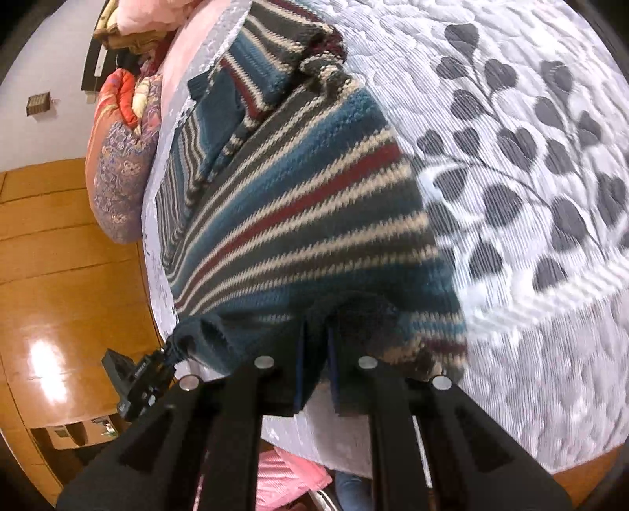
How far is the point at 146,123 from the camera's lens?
0.526m

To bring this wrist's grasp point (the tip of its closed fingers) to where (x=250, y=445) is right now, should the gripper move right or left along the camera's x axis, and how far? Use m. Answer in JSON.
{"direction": "left", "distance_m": 0.017}

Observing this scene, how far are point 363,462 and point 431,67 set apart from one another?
33.1 cm

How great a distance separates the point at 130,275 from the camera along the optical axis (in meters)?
1.578

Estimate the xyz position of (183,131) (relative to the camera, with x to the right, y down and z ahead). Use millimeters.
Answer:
(-206, -197, 296)

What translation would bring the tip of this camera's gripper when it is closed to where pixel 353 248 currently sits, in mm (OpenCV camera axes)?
(23, -43, 23)

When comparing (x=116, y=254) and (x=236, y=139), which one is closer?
(x=236, y=139)

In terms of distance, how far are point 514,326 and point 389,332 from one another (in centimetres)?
7.7

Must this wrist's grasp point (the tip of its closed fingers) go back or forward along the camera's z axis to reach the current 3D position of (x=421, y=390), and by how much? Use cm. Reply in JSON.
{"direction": "back", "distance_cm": 6.4}

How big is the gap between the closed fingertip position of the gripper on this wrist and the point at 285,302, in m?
0.081

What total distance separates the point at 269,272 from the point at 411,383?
0.165 m

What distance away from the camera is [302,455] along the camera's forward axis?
0.776 ft

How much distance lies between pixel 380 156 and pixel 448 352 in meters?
0.119

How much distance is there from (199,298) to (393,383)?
35.5 cm

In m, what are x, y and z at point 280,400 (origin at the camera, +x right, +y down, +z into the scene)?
(-0.011, 0.045, 0.066)

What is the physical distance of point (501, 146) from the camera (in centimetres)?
8.8

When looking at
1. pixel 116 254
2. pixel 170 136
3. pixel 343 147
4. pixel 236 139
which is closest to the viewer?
pixel 343 147

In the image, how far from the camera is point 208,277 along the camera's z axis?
312 mm

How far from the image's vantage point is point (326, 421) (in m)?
0.203

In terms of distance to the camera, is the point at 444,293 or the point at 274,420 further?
the point at 274,420

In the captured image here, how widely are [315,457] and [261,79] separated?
0.417 meters

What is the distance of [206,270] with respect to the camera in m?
0.315

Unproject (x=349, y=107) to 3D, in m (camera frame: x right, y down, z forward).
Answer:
(0.021, -0.094, 0.130)

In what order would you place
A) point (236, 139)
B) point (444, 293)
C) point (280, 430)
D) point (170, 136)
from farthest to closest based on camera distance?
point (170, 136)
point (280, 430)
point (236, 139)
point (444, 293)

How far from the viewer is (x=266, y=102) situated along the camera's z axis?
17.2 cm

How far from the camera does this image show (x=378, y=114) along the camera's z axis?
0.120 meters

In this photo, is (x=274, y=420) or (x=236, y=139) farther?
(x=274, y=420)
